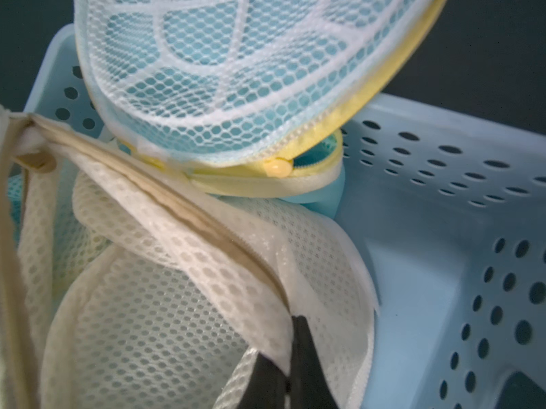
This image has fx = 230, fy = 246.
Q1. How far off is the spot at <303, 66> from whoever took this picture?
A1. The spot at <303, 66> sits about 8 cm away.

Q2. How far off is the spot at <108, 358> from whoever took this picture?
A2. The spot at <108, 358> sits about 10 cm away.

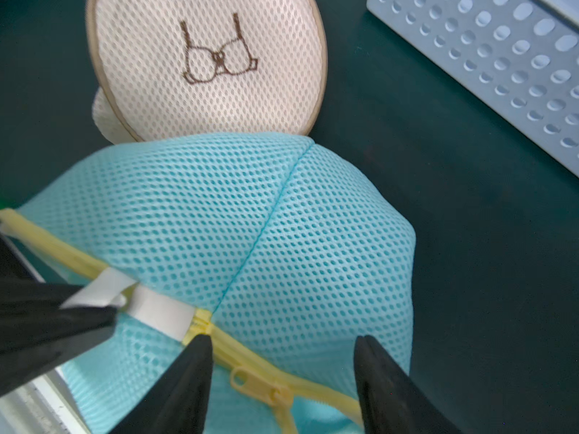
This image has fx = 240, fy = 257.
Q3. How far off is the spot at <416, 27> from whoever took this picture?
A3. The spot at <416, 27> sits about 21 cm away.

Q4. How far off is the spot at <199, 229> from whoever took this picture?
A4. The spot at <199, 229> sits about 10 cm away.

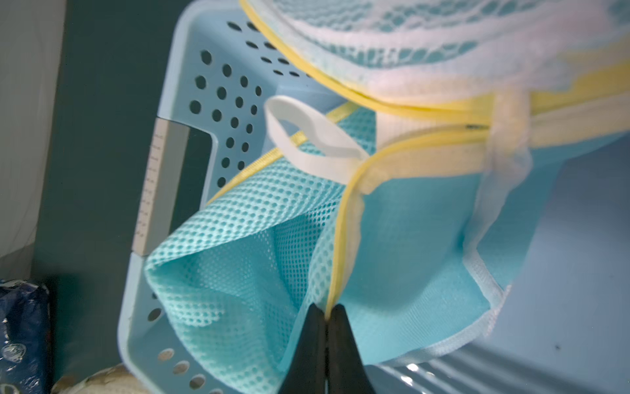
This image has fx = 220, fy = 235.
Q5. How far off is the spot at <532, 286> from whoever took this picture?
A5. The spot at <532, 286> sits about 13 cm away.

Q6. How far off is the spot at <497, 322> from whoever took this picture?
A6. The spot at <497, 322> sits about 14 cm away.

